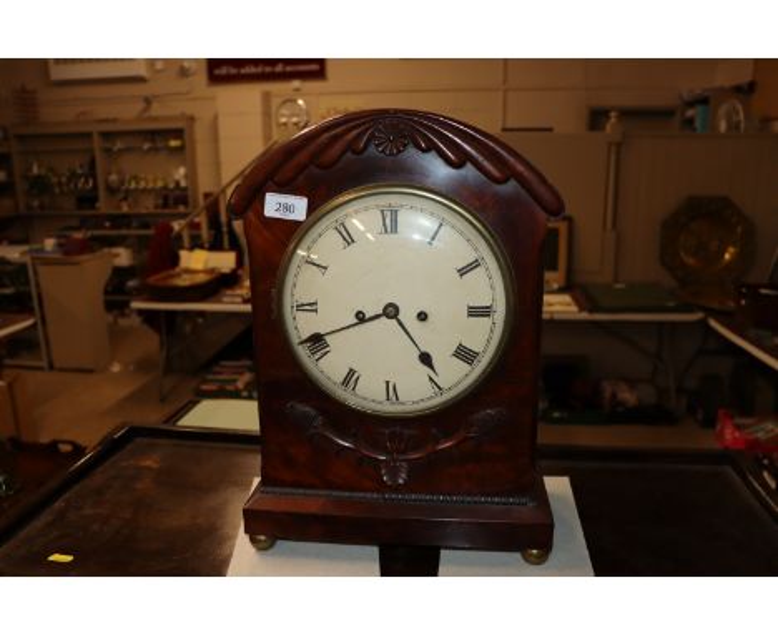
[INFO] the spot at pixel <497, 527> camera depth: 35.2 inches.
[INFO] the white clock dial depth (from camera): 34.6 inches.
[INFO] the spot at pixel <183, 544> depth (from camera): 36.0 inches.
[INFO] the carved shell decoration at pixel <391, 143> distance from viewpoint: 34.0 inches.
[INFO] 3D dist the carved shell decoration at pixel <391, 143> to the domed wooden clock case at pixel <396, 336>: 7.0 inches.
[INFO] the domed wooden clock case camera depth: 35.0 inches.
